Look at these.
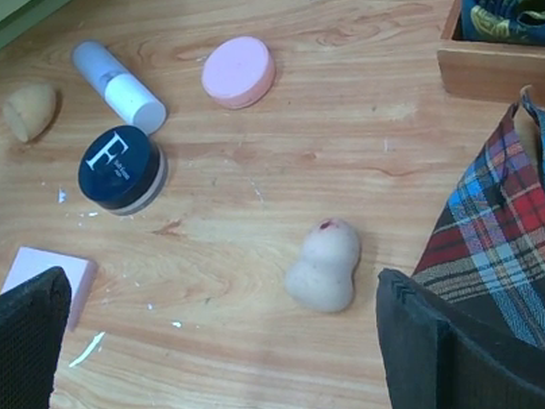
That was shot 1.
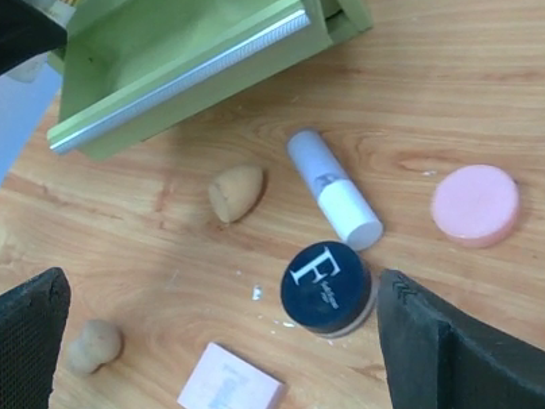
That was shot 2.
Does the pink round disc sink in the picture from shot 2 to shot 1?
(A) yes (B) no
(B) no
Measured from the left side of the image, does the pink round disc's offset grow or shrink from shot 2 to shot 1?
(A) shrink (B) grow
(A) shrink
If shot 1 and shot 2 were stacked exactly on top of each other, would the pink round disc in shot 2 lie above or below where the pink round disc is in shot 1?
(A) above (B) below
(B) below
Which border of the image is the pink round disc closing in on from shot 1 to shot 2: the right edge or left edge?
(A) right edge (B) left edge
(A) right edge
